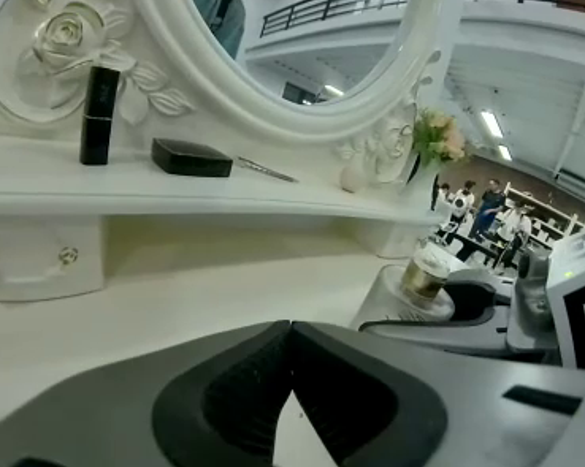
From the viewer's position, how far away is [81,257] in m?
0.138

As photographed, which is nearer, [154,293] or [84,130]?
[84,130]

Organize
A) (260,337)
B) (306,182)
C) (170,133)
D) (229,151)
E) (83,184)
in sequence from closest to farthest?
1. (260,337)
2. (83,184)
3. (170,133)
4. (229,151)
5. (306,182)

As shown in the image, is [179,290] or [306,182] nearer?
[179,290]

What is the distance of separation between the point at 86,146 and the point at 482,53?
3.202 meters

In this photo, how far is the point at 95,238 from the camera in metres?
0.142

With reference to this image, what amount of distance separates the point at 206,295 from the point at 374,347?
0.551ft

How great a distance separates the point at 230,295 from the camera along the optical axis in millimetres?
220

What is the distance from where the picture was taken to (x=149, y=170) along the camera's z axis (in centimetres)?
17.8

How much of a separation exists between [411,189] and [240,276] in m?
0.463

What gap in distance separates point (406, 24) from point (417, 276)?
49.2 centimetres

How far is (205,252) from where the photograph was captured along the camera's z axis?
0.853 ft

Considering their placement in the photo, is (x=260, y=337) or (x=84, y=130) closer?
(x=260, y=337)

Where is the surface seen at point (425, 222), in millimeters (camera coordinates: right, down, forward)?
(237, -16, 395)

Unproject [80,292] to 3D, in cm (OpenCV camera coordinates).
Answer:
(-16.3, 5.0, 14.9)

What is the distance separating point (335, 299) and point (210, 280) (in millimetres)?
137

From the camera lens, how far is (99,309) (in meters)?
0.151

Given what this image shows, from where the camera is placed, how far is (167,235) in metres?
0.258

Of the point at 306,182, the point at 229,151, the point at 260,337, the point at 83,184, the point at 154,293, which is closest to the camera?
the point at 260,337

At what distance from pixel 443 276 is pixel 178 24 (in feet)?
1.021

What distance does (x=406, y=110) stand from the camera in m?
0.405

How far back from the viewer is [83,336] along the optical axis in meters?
0.129

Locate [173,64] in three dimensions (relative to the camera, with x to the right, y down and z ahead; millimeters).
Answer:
(-117, -162, 184)
